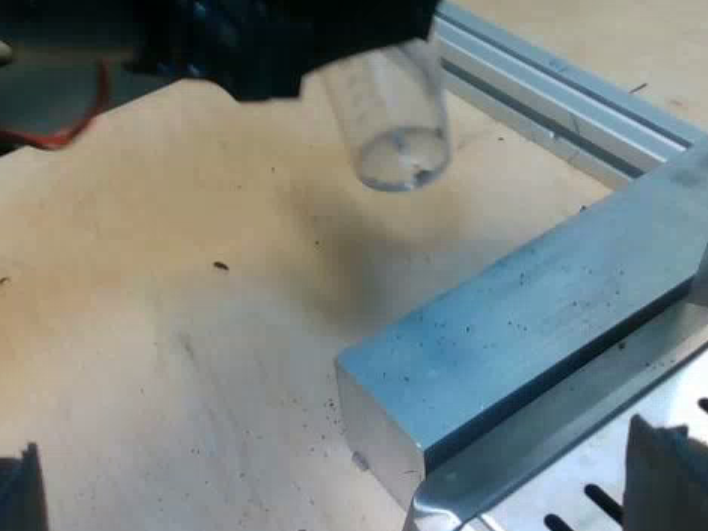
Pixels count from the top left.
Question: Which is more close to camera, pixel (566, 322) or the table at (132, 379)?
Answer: Pixel (566, 322) is closer.

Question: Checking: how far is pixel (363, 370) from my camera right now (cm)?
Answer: 30.7 cm.

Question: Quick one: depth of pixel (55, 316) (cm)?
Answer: Roughly 41.4 cm from the viewpoint.

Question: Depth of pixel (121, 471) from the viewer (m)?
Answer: I'd say 0.347 m.

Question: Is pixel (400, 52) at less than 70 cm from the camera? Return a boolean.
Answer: True

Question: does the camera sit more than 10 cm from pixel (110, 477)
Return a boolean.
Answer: True

